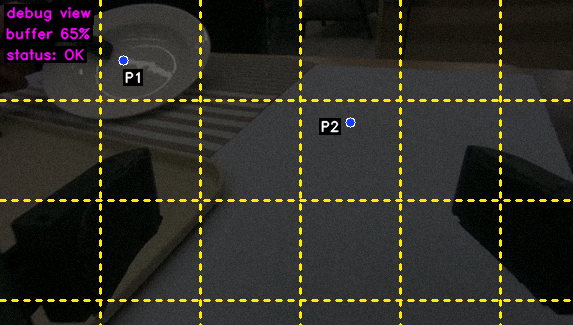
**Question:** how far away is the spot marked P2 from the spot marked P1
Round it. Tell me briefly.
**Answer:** 33 cm or so.

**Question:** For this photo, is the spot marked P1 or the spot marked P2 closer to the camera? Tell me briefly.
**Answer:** The spot marked P2 is closer to the camera.

